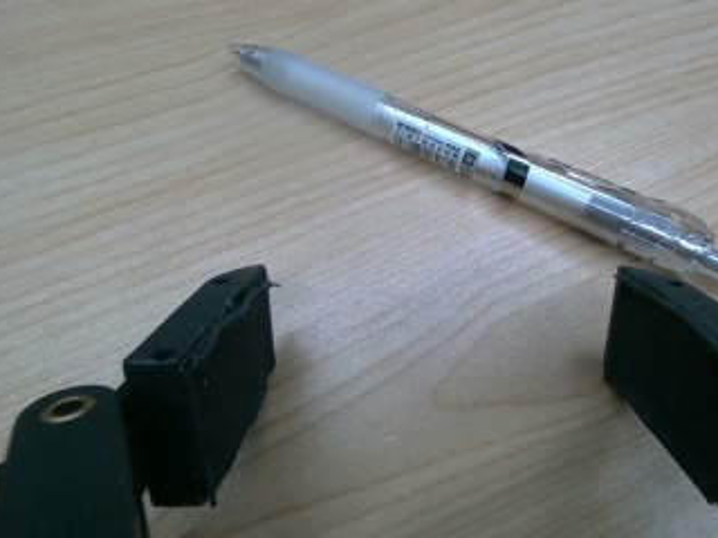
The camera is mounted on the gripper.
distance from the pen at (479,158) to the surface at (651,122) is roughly 2 in
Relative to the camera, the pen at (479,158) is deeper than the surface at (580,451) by 1 in.
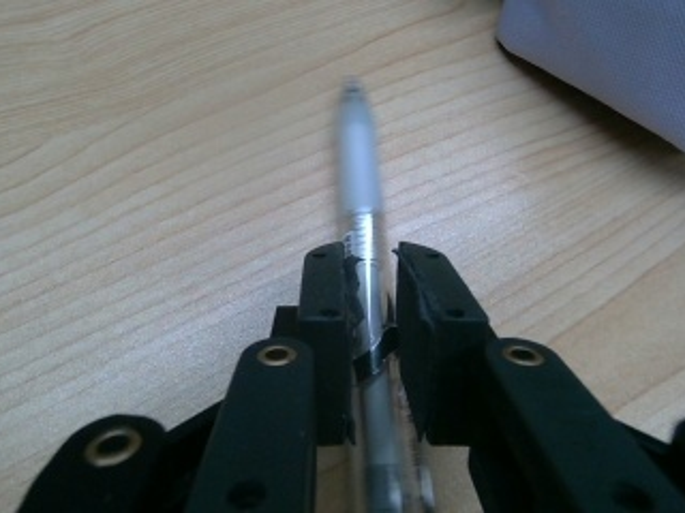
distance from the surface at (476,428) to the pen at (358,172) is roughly 3 in
